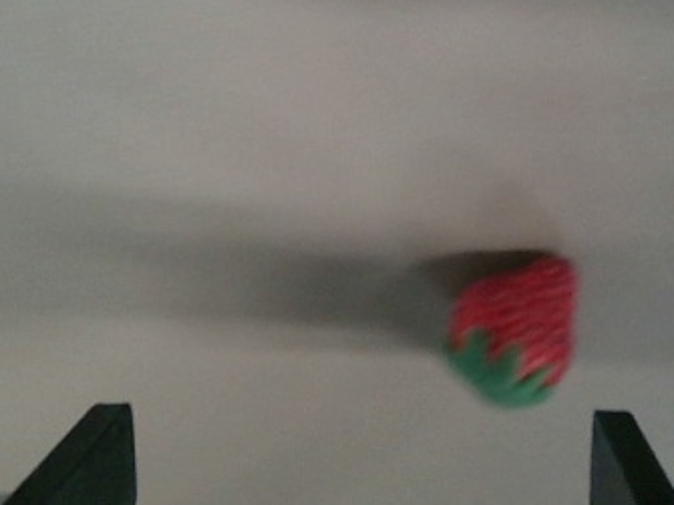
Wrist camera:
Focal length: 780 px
Q1. Could a parallel gripper set to 1.6 cm close around the red strawberry at 512,318? (yes/no)
A1. no

Q2. For this image, determine the depth of the red strawberry at 512,318. Report lengths in cm. Leave out the unit.
A2. 18.8

